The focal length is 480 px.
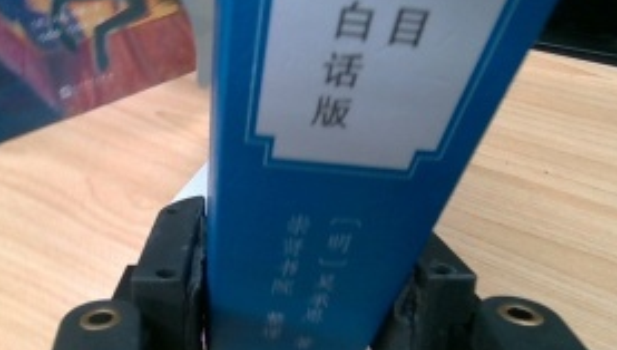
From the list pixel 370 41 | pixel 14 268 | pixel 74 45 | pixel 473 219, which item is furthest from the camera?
pixel 74 45

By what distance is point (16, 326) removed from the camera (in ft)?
0.52

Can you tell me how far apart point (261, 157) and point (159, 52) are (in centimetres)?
25.2

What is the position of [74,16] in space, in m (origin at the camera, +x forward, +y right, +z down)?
(0.243, -0.122, -0.083)

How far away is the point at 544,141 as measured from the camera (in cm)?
27.2

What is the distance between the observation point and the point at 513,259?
0.21 m

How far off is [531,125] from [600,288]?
0.359 ft

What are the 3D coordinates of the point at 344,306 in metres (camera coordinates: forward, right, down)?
(0.075, 0.005, 0.020)

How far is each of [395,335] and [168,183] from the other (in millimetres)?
164

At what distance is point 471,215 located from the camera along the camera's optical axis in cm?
22.5

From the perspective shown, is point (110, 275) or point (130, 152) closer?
point (110, 275)

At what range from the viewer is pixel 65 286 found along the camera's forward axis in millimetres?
175

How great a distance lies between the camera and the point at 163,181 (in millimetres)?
225

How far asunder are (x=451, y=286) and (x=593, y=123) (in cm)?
25.4

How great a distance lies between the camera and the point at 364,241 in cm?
6.7

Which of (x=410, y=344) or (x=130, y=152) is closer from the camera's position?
(x=410, y=344)

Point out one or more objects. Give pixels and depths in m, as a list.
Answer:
- blue book [328,210]: 0.063 m

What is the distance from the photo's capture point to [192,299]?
2.82 inches
